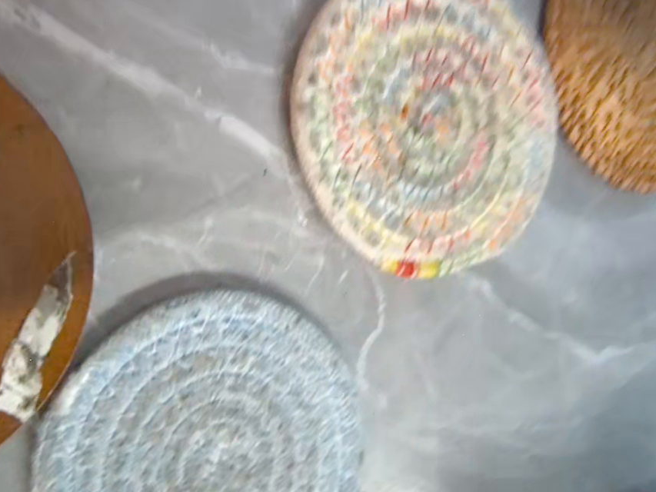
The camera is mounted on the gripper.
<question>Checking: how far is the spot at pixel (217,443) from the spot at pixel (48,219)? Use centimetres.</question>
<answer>Straight line: 8.1 centimetres.</answer>
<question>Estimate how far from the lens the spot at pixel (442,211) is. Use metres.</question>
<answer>Around 0.189 metres.</answer>
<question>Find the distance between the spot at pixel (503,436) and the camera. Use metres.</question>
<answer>0.213 metres, roughly.</answer>
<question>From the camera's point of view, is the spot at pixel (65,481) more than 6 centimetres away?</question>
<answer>Yes</answer>
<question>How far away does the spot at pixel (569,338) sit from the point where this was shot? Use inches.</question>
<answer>Roughly 8.9 inches.</answer>
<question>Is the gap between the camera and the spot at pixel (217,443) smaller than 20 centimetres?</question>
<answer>Yes</answer>
